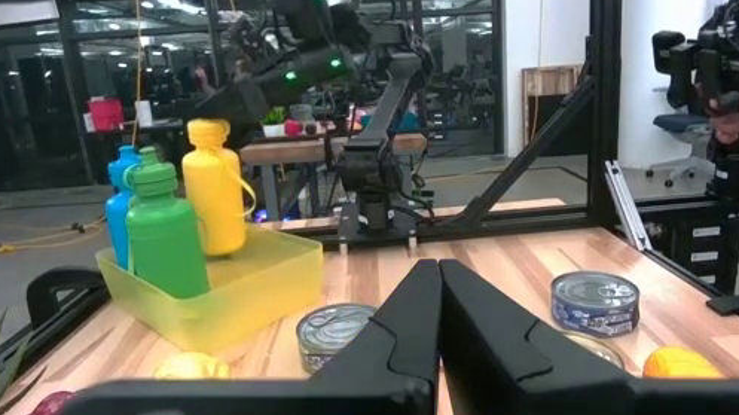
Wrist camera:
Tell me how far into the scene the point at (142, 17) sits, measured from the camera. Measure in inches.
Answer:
160.9 inches.
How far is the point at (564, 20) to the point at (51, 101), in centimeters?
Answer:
462.9 centimeters.
